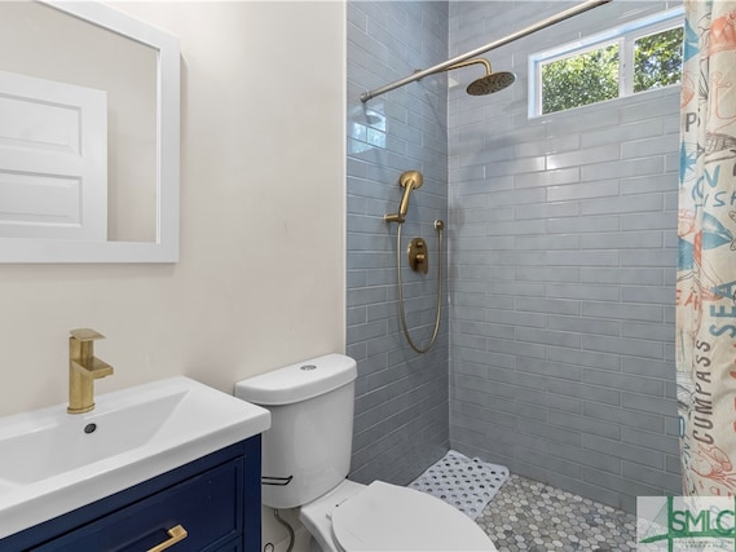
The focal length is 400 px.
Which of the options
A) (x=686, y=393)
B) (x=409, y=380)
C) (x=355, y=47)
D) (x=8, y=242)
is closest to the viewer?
(x=8, y=242)

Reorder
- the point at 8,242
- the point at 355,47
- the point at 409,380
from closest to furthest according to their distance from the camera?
the point at 8,242 < the point at 355,47 < the point at 409,380

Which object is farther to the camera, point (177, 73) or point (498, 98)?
point (498, 98)

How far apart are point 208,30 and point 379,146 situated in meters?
0.83

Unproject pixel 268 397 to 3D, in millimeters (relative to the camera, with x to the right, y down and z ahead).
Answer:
(-290, 353, 1163)

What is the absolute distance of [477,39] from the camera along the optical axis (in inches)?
86.7

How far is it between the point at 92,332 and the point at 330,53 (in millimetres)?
1302

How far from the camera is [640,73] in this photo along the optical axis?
5.96 ft

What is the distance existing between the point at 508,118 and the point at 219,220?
161 centimetres

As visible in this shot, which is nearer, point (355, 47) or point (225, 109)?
point (225, 109)

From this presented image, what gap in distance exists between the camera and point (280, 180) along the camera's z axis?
1.37 m

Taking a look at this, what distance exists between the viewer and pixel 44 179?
2.89 feet

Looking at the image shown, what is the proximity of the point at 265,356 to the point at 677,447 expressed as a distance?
5.72 ft

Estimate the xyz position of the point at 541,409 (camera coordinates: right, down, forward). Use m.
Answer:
(0.87, 0.67, 2.07)

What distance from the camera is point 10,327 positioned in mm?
833

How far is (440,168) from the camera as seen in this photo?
87.7 inches

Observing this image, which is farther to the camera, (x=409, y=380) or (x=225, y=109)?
(x=409, y=380)

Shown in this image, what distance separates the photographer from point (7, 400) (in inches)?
32.6

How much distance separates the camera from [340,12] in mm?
1610

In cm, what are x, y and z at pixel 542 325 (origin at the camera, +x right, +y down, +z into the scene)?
(87, 25, 205)

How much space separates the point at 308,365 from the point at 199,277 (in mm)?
476

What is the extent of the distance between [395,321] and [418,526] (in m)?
0.91

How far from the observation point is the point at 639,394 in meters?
1.82
